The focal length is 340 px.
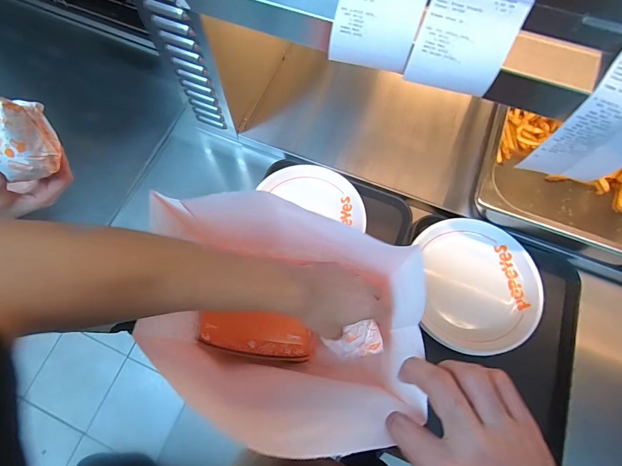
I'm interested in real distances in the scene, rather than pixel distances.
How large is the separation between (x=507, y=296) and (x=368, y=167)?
333 millimetres

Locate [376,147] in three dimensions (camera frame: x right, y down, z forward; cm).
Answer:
(12.6, -17.1, 67.6)

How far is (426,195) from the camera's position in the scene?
677 mm

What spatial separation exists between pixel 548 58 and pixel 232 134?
0.533 metres

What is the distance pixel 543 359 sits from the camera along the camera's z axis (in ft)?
2.077

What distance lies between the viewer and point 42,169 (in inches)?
13.98

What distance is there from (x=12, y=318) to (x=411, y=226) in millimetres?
597

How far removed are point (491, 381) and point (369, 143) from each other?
0.520 meters

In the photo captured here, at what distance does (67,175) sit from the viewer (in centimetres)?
40.4

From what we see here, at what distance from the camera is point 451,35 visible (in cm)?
31.1

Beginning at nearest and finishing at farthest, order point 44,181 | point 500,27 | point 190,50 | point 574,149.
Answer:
point 500,27
point 574,149
point 44,181
point 190,50

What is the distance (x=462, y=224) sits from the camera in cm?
63.8

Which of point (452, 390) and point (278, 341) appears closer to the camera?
point (452, 390)

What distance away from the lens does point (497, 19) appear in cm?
29.7

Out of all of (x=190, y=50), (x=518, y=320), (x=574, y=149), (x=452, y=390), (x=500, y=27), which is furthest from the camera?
(x=518, y=320)

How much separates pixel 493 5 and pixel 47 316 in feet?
1.312

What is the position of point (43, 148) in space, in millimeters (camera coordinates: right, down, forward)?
(-291, -93, 348)

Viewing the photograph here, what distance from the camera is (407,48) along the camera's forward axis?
32.2 centimetres

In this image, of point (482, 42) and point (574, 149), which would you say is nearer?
point (482, 42)

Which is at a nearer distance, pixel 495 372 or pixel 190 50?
pixel 495 372

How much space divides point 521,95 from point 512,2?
0.080 metres

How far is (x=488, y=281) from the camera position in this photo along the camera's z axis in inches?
25.40

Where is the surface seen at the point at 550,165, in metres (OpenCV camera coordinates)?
(0.256, -0.074, 0.381)
